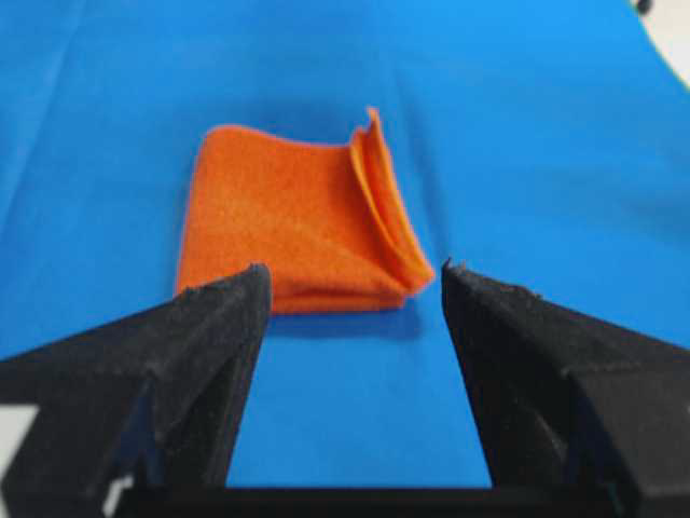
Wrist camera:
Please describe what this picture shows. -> A folded orange cloth lies on a blue surface, with two dark gripper fingers reaching in from the bottom.
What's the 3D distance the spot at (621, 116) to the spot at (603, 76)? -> Approx. 54 mm
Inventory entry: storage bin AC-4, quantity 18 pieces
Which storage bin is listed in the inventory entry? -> AC-4
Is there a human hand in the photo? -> No, there isn't
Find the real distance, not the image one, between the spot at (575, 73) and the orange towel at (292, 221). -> Approx. 304 mm
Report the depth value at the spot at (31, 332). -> Approx. 392 mm
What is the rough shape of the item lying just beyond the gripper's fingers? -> Roughly rectangular, with uneven edges
